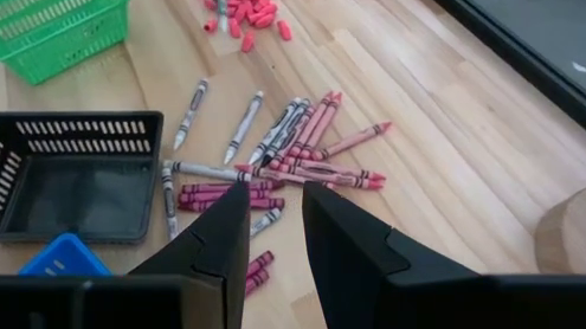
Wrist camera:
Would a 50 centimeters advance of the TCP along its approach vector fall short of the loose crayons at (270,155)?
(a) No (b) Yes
a
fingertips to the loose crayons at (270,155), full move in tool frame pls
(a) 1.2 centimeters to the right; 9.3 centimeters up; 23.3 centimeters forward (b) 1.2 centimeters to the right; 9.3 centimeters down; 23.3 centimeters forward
b
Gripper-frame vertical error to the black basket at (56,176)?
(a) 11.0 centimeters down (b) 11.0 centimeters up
a
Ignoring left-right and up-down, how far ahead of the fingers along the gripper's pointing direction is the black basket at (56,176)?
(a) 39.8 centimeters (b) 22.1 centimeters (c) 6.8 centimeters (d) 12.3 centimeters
b
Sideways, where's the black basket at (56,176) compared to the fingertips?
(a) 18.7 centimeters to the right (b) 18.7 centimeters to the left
b
